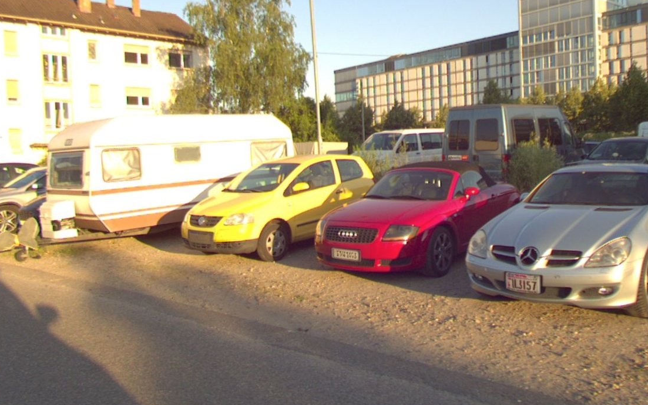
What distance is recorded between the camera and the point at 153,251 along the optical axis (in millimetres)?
10810

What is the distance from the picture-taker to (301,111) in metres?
34.4

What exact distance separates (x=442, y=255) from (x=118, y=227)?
6.09 meters

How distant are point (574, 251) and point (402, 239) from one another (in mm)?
2157

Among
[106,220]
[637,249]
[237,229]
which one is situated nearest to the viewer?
[637,249]

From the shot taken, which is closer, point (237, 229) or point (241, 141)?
point (237, 229)

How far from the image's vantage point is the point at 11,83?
35167 mm

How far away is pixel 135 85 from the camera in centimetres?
3979

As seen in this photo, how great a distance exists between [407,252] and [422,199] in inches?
39.0

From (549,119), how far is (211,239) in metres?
9.91

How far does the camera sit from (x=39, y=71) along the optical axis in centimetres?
3577

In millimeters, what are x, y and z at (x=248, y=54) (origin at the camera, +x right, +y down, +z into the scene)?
(-3960, -7675, 31247)

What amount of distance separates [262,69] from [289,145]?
60.4 ft

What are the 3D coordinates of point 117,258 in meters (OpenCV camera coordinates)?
(-3.46, 0.90, 10.24)

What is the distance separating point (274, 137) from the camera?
12866mm

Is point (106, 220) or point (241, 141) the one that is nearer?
point (106, 220)

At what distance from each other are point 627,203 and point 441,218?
216cm

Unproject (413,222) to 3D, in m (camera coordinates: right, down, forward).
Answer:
(1.08, 0.23, 6.98)

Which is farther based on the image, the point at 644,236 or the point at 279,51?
the point at 279,51

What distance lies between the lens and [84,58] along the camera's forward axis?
37.7 m

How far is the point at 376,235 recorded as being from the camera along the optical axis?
6865 mm

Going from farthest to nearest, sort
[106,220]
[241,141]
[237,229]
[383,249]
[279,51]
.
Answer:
[279,51], [241,141], [106,220], [237,229], [383,249]

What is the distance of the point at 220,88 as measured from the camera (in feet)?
103
